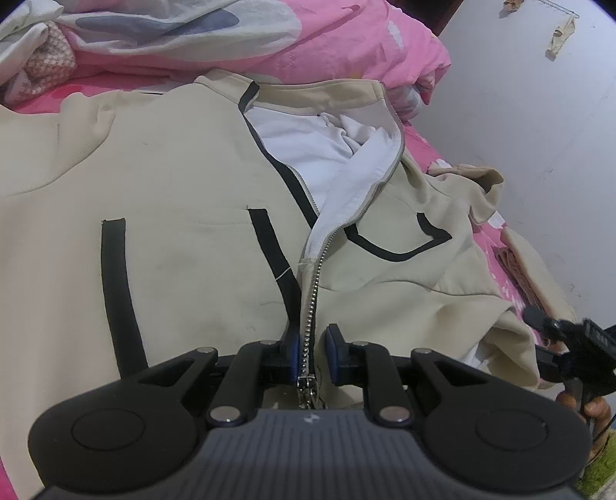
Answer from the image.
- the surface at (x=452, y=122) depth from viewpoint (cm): 147.8
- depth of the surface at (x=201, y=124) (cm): 25.6
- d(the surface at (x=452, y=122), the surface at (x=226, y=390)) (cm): 191.1
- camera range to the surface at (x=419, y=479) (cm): 3.9
